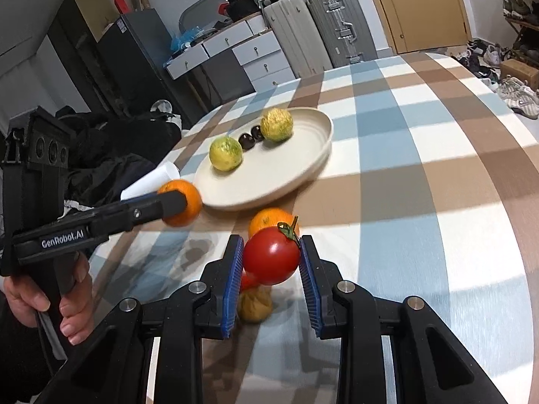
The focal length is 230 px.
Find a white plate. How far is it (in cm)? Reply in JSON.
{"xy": [270, 171], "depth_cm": 28.8}
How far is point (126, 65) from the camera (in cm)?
173.0
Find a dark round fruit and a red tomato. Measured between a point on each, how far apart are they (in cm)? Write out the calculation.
Dark round fruit: at (245, 140), depth ≈ 35.0 cm
Red tomato: at (270, 256), depth ≈ 10.6 cm
Offset in the image plane ≈ 10.9 cm
Depth offset = 35.0 − 10.6 = 24.4 cm
Straight-line distance = √(offset in the image plane² + depth offset²) = √(10.9² + 24.4²) = 26.7 cm
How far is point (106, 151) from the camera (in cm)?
67.2
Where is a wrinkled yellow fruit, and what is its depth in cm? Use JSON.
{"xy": [255, 308], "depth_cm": 14.3}
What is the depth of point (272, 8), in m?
1.31
